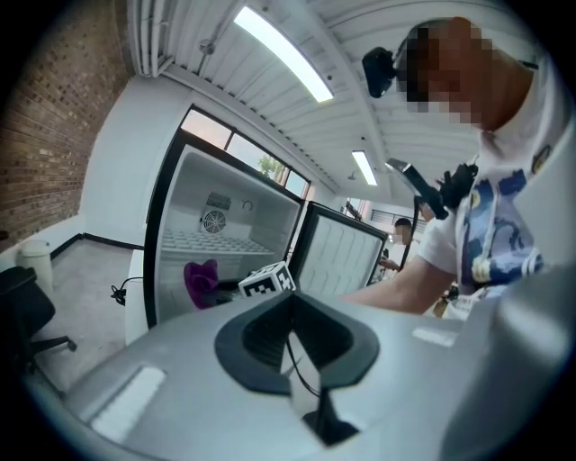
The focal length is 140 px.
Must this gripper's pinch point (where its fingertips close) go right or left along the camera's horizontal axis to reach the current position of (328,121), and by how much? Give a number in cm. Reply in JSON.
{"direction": "right", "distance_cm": 56.3}

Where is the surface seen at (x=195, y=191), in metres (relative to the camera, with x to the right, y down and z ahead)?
(-0.281, -0.103, 0.355)

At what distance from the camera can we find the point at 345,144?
6.748 feet

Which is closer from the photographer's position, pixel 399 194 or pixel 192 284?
pixel 192 284

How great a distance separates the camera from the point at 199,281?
225mm

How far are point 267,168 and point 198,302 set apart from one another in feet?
9.567

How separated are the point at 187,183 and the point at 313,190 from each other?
138.05 inches

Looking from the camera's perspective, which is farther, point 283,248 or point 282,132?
point 282,132

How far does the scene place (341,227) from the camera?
0.433 m

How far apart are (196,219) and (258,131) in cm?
242.9

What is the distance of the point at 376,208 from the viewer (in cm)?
343.2

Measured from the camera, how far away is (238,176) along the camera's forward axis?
0.850ft

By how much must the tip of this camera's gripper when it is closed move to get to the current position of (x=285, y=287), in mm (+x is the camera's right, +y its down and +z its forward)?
(-15, 54, 113)

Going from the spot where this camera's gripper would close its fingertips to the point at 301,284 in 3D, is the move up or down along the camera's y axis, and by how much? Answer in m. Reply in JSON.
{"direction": "down", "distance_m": 0.135}

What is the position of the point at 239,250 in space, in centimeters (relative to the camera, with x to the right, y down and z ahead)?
(-13.5, 6.8, 35.4)

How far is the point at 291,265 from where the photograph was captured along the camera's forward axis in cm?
40.5

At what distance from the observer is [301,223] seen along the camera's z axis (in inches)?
16.67

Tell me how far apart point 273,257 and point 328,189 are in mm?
3748

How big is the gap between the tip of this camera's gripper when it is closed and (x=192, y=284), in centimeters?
23.2

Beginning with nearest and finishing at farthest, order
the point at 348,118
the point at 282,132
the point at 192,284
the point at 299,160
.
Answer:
the point at 192,284 < the point at 348,118 < the point at 282,132 < the point at 299,160

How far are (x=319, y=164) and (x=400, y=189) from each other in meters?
2.003

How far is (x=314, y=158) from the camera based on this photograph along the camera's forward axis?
2879 millimetres

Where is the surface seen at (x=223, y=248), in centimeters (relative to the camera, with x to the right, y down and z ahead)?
(-17.0, 5.8, 32.8)

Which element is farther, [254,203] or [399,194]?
[399,194]

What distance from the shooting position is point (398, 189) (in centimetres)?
263.6

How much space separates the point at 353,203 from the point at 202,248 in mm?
4178

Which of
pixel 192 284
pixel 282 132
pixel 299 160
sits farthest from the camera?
pixel 299 160
